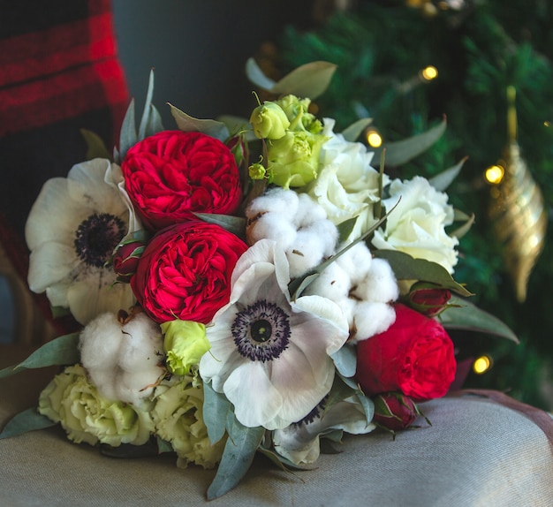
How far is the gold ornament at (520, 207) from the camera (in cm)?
82.4
